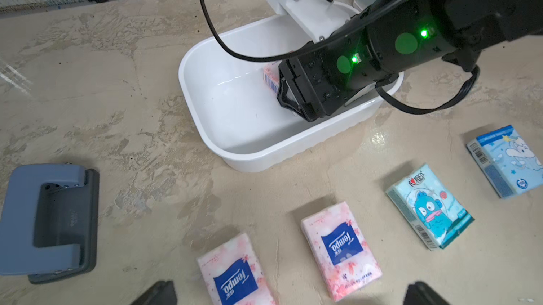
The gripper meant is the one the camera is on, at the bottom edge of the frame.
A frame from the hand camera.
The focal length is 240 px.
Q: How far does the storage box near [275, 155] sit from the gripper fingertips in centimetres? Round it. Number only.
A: 16
